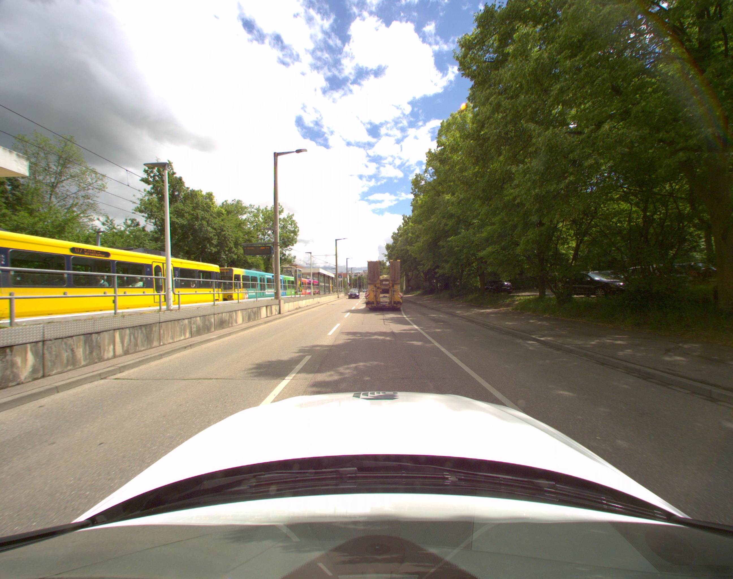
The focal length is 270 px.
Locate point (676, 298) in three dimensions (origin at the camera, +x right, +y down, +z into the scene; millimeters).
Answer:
(9821, 351, 8846)

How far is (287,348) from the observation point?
23.3 feet

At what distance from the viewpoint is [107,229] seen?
20.1 meters

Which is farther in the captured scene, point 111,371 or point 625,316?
point 625,316

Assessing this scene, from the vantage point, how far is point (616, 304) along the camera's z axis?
32.3ft

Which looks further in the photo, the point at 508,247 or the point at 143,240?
the point at 143,240

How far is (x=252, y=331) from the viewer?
9.97 meters

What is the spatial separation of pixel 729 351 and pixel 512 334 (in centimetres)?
435

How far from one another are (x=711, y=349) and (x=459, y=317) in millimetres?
9188

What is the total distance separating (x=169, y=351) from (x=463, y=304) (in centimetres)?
1869

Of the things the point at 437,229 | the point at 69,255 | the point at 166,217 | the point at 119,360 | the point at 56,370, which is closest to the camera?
the point at 56,370

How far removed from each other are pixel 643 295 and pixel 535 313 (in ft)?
12.8

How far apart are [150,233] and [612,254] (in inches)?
1137

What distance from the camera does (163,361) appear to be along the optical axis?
18.9 ft

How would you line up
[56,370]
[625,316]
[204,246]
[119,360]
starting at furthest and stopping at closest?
[204,246], [625,316], [119,360], [56,370]

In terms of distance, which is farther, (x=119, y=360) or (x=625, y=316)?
(x=625, y=316)

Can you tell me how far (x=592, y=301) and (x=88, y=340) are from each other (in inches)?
657

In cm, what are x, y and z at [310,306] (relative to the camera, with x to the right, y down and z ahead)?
(-509, 150, 2283)

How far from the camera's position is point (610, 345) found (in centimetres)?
645

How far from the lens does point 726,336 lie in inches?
244

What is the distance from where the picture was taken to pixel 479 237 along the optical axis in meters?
13.6

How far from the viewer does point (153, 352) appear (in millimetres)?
6219

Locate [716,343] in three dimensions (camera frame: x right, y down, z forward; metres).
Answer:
(7.52, 1.19, 5.97)
